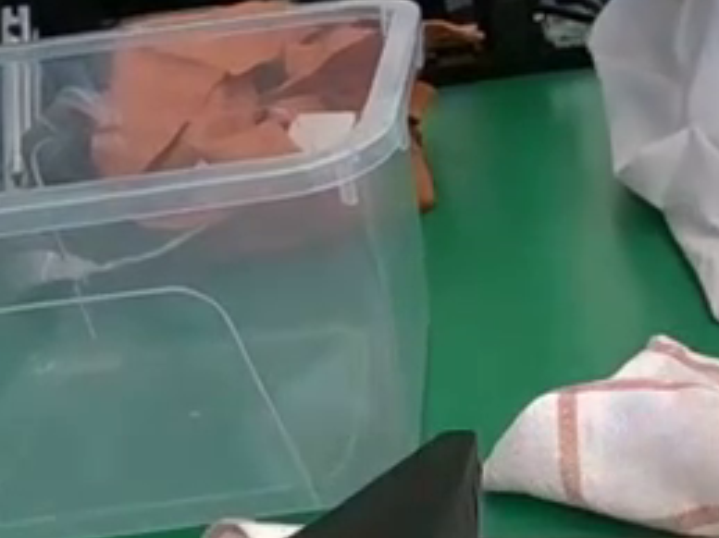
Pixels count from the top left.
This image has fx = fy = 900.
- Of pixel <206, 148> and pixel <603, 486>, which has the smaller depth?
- The nearer one is pixel <603, 486>.
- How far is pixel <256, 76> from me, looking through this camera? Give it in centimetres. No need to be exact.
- Estimated at 42 centimeters.
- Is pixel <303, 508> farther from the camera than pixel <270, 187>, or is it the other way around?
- It would be pixel <303, 508>.
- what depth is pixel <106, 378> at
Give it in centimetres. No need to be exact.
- Somewhere near 32 centimeters.
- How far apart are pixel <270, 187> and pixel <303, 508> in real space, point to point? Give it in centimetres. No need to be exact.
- It comes to 15 centimeters.
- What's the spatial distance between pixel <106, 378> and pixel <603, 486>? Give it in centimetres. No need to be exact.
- 17 centimeters or so.
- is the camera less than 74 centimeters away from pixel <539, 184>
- Yes
